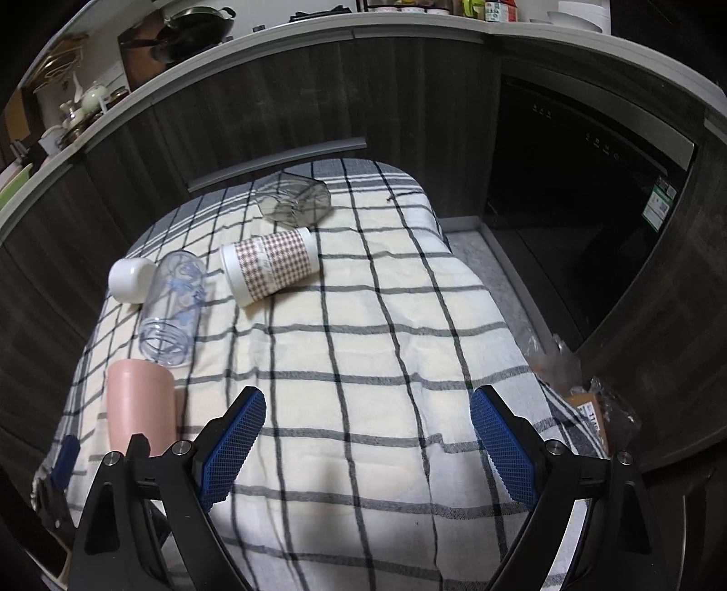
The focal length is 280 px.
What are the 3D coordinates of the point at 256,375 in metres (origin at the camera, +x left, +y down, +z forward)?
(0.097, 0.056, 0.230)

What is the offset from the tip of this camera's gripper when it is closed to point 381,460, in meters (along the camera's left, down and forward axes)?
(-0.009, 0.070, 0.051)

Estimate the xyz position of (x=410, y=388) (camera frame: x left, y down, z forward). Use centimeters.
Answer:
(-3.4, 5.9, 21.0)

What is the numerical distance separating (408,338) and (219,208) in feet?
1.377

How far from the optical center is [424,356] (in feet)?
0.744

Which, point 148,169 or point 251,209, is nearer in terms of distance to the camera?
point 251,209

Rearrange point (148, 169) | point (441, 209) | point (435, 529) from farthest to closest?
point (441, 209) → point (148, 169) → point (435, 529)

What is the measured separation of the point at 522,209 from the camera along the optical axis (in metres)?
0.660

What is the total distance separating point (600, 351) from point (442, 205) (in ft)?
2.280

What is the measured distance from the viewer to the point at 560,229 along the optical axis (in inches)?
20.38

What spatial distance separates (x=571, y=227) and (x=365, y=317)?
536 mm

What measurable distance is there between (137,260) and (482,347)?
42.2 cm

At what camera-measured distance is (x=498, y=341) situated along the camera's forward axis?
0.719ft

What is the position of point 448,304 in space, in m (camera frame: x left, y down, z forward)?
(-0.077, -0.007, 0.258)

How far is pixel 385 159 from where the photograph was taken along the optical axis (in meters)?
0.753

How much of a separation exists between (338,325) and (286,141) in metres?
0.671

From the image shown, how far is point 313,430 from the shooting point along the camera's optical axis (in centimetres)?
19.9

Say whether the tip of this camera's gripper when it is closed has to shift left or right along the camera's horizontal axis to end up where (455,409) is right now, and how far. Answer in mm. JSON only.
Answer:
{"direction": "right", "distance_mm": 65}

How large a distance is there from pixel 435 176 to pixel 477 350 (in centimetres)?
76.5

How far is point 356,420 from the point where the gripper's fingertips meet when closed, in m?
0.086

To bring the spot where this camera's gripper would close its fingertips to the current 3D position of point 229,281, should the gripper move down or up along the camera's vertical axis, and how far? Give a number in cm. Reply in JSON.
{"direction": "up", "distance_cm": 6.4}

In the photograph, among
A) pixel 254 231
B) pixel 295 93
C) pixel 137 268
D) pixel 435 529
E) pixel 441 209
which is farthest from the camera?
pixel 441 209

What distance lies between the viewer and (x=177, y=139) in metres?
0.563

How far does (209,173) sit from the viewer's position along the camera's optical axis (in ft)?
2.245

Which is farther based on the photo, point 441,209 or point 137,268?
point 441,209

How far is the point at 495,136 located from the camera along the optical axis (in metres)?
0.659
